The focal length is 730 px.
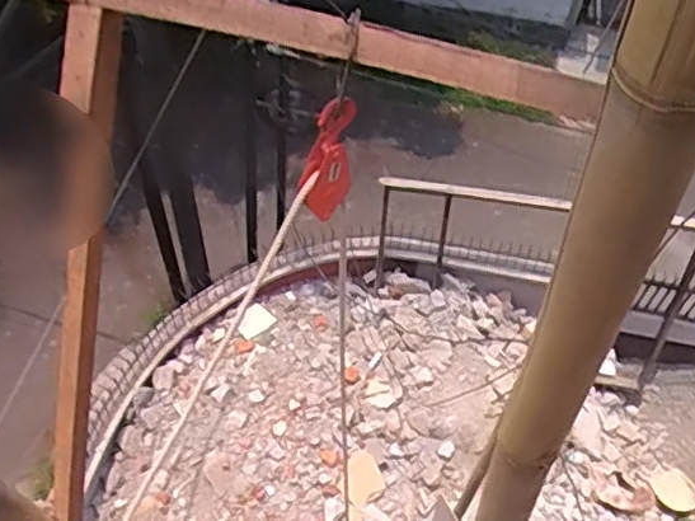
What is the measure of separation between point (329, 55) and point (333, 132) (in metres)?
0.163

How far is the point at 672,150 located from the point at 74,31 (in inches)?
44.40

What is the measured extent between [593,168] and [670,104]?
7.6cm

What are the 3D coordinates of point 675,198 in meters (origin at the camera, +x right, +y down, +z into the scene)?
(0.176, -0.033, 0.388)

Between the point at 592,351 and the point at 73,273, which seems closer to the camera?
the point at 592,351

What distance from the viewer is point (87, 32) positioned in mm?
1186

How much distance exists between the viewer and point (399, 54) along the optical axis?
1079 millimetres

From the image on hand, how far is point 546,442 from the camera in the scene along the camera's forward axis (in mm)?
647

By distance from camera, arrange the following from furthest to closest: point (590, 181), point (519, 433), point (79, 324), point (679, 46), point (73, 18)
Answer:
1. point (79, 324)
2. point (73, 18)
3. point (519, 433)
4. point (590, 181)
5. point (679, 46)

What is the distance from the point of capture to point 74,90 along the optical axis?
4.359 ft

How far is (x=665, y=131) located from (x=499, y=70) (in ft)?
2.390

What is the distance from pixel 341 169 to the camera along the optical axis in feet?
4.093

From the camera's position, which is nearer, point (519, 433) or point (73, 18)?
point (519, 433)

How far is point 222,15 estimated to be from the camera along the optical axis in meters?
1.181

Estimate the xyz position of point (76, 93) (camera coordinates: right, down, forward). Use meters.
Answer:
(-0.496, -0.306, 1.340)

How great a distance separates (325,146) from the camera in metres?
1.232

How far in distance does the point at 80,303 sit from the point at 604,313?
3.526 feet

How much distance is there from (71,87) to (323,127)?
0.474 metres

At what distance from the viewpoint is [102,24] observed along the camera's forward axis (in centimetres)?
120.6

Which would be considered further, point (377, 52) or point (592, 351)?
point (377, 52)

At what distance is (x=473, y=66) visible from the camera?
1.047 m

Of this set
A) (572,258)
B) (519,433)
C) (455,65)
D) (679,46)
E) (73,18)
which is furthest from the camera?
(73,18)

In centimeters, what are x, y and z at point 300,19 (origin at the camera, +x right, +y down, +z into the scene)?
(-7.3, -37.2, 112.6)
